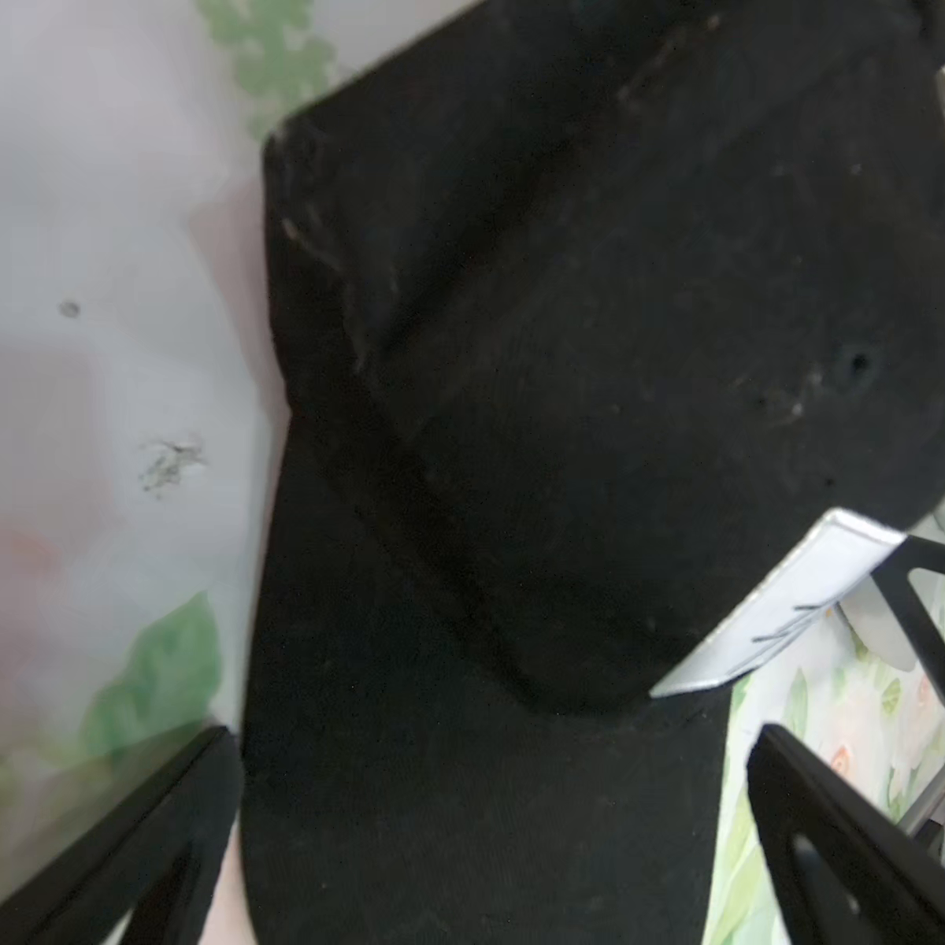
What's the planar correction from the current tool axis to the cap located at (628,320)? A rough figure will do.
It's 2 cm to the right and 7 cm up.
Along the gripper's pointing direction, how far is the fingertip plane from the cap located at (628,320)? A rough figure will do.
Around 1 cm to go.
